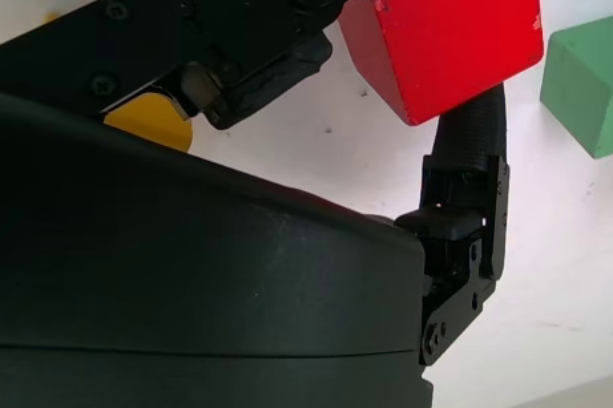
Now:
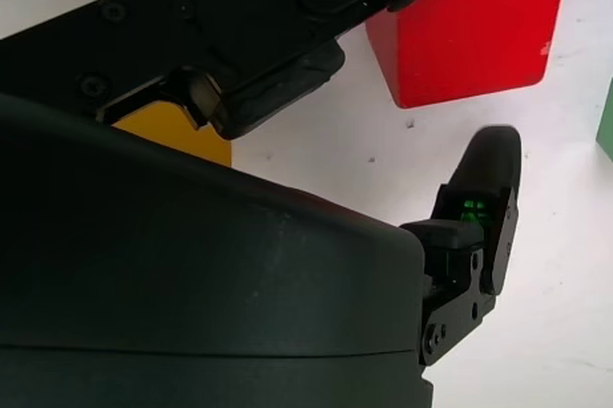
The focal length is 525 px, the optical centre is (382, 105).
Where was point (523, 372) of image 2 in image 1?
[493, 338]
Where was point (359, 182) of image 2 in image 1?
[320, 155]
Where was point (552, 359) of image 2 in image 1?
[519, 322]
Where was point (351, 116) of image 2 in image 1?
[307, 88]
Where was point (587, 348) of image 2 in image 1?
[551, 309]
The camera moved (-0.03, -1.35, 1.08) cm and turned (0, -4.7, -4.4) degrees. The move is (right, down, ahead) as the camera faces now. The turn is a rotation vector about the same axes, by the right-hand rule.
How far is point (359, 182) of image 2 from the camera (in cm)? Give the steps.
Same point in image 1: (320, 155)
Lens distortion: small
Corrected for the turn = (320, 155) rotated by (0, 4.7, 4.4) degrees = (360, 151)
Shift in y = 151 - 182 = -31 px
Pixels from centre = 151 - 105 = 46 px
Depth = (focal length * move down - pixels from centre * move ahead) / shift = (525 * (-1.35) - 46 * 1.08) / (-31) = (-708.75 - 49.68) / (-31) = -758.43 / (-31) = 24.5 cm
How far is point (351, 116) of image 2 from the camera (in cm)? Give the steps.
Same point in image 1: (307, 88)
Lens distortion: small
Corrected for the turn = (307, 88) rotated by (0, 4.7, 4.4) degrees = (352, 84)
Shift in y = 84 - 116 = -32 px
Pixels from centre = 84 - 105 = -21 px
Depth = (focal length * move down - pixels from centre * move ahead) / shift = (525 * (-1.35) - (-21) * 1.08) / (-32) = (-708.75 - (-22.68)) / (-32) = -686.07 / (-32) = 21.4 cm
